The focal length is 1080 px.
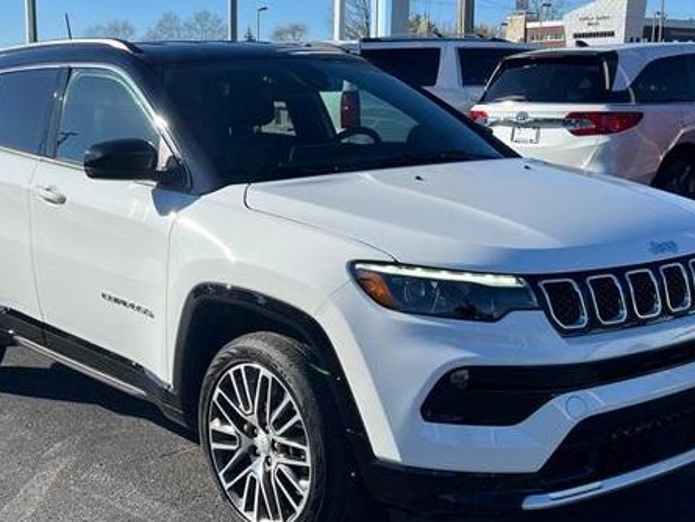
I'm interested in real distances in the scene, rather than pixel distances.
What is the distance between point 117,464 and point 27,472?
39 cm

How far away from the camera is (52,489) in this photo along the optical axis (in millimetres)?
4393

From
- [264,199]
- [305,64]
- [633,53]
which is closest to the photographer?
[264,199]

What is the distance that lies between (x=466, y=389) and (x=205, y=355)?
4.07 ft

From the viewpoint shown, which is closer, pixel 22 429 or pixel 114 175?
pixel 114 175

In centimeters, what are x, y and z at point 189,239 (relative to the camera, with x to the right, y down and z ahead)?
(-58, -8, 399)

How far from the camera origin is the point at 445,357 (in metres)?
3.24

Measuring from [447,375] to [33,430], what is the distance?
2.64 m

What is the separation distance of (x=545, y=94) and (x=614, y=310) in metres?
7.40

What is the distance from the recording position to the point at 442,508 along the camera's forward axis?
10.9ft

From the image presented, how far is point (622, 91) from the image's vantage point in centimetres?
1030

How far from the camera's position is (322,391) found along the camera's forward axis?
11.6 feet

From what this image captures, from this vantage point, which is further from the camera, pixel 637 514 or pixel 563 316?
pixel 637 514

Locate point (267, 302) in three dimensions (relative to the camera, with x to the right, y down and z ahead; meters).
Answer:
(-0.27, 0.14, 3.66)

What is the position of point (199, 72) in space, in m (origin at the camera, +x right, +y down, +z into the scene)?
(-0.63, -0.79, 4.58)

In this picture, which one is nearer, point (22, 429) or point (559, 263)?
point (559, 263)

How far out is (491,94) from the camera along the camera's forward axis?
11.0m

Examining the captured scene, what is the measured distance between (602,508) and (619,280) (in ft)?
3.80

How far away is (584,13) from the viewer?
181 feet

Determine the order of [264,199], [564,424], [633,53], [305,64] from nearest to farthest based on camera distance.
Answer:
[564,424] < [264,199] < [305,64] < [633,53]

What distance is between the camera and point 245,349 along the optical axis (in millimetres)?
3758

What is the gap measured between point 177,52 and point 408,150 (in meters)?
1.09

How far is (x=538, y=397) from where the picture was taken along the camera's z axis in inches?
129
